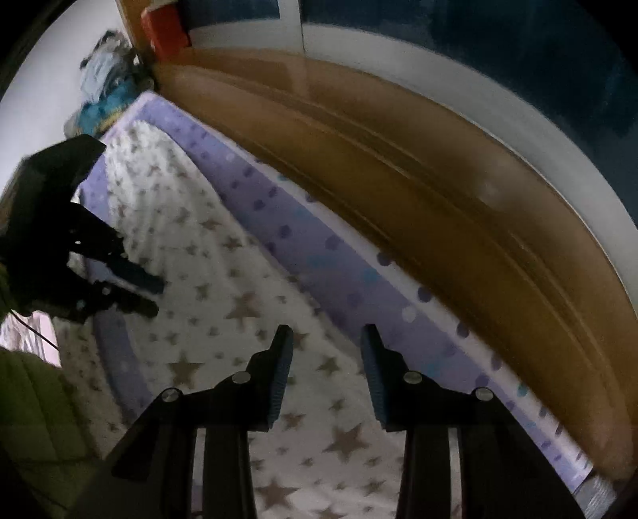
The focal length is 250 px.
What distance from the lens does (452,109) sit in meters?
0.147

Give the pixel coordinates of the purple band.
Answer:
(319, 255)

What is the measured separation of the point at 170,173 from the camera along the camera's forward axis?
258mm

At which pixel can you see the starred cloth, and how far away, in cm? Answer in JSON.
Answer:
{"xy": [207, 288], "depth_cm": 20.0}

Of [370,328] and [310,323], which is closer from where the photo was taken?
[370,328]

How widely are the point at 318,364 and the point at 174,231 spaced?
0.644 ft

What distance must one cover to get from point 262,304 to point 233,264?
45mm

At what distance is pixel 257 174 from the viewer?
0.805 feet

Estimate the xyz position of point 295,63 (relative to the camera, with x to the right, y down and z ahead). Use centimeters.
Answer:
(-3.4, -24.2, 21.4)

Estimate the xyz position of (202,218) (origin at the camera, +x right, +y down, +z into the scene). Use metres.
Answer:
(-0.122, -0.050, 0.223)

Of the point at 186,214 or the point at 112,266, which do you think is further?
the point at 186,214

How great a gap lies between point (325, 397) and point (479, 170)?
206 millimetres

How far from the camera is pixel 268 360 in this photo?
88 mm

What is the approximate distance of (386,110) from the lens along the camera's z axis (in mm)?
180

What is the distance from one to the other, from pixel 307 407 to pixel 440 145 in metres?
0.226

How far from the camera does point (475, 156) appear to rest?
151 mm

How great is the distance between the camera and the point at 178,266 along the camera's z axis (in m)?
0.210

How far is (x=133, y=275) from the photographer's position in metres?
0.181

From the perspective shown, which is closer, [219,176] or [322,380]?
[322,380]
